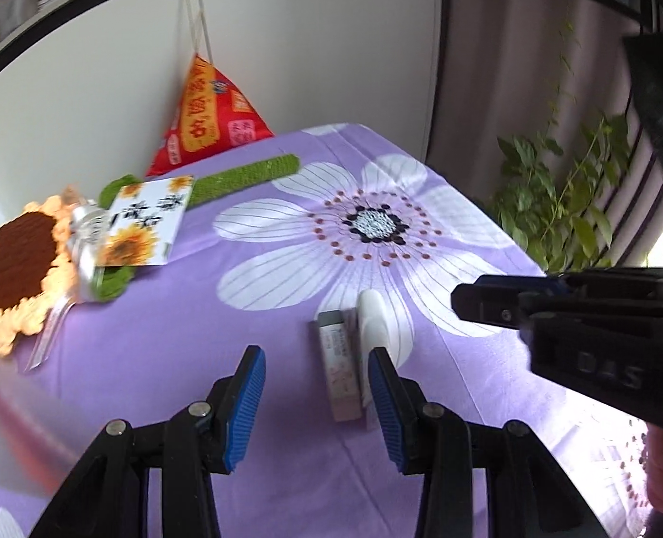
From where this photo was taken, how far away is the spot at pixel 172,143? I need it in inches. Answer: 14.3 inches
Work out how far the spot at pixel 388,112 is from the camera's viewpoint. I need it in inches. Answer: 25.1 inches
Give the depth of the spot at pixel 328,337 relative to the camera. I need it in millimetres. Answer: 162 millimetres
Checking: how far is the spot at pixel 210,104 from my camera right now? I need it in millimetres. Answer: 345 millimetres
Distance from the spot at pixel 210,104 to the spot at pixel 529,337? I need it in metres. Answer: 0.442 metres
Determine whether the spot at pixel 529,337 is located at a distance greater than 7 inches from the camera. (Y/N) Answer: N
